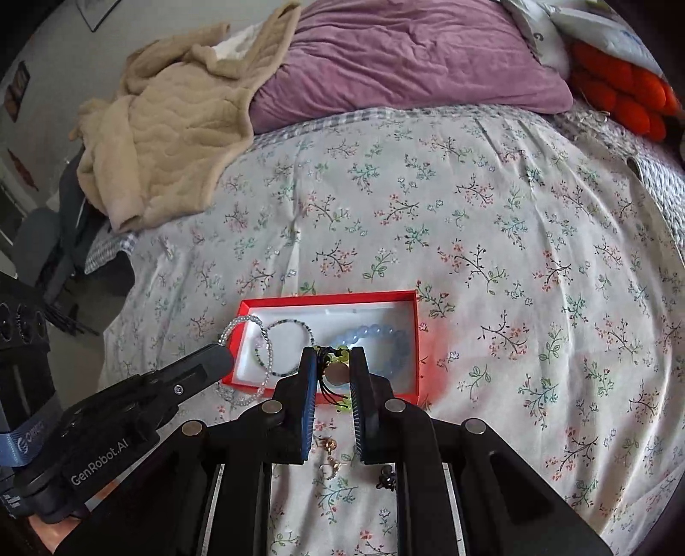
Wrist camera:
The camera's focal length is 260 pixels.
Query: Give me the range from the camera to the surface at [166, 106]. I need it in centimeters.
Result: 52.7 centimeters
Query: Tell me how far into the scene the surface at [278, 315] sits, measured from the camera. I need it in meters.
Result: 0.270 meters
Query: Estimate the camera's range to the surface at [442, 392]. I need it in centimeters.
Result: 21.3 centimeters
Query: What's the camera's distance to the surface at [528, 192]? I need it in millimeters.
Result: 273 millimeters
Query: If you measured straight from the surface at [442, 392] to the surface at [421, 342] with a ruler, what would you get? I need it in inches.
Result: 2.3 inches
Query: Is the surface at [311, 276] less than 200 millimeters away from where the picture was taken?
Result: nope
